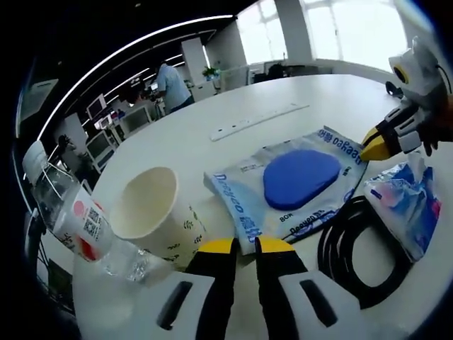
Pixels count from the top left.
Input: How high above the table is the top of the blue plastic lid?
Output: It reaches 15 millimetres.
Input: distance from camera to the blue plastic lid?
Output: 162 millimetres.
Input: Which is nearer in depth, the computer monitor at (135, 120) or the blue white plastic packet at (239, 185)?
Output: That would be the blue white plastic packet.
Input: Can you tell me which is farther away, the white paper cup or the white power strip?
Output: The farther one is the white power strip.
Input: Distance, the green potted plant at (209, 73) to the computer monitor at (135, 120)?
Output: Just about 1995 millimetres.
